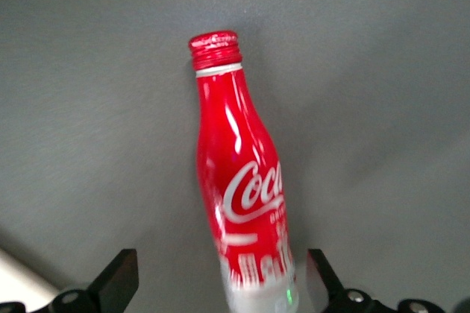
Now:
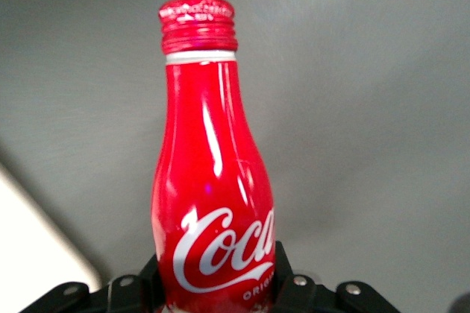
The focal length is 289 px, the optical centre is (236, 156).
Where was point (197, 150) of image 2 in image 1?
moved
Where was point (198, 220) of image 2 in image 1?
moved
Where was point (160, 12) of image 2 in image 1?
moved
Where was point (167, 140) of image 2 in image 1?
moved
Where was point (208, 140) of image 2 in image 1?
moved
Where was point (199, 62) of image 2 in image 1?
moved
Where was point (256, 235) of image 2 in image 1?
moved
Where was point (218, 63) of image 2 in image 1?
moved
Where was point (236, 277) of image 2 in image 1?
moved
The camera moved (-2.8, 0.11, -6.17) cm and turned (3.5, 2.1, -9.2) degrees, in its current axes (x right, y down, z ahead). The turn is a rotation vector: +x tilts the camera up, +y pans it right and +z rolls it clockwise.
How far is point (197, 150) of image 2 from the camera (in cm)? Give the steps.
Match in image 1: it moved, so can't triangulate
Depth: about 9.6 cm
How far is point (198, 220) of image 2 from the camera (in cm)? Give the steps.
Match in image 1: it moved, so can't triangulate
Depth: about 9.6 cm
